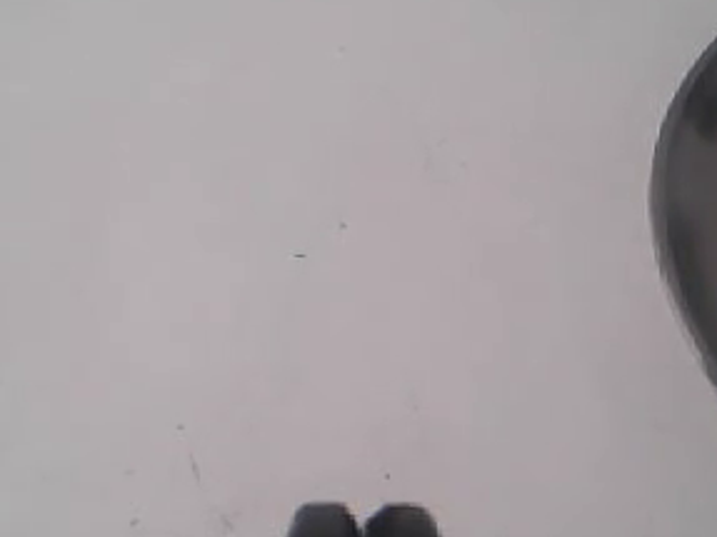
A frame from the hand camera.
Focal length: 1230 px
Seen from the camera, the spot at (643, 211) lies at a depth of 12.5 in.
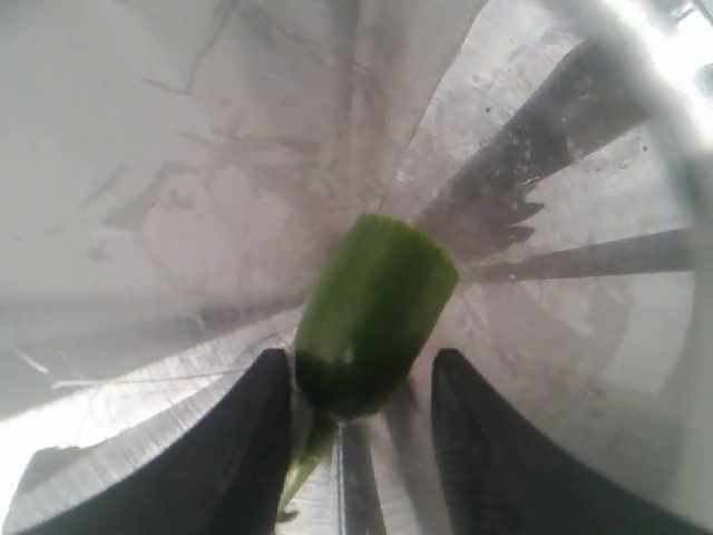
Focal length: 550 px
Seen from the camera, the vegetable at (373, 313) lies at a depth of 4.5 in.
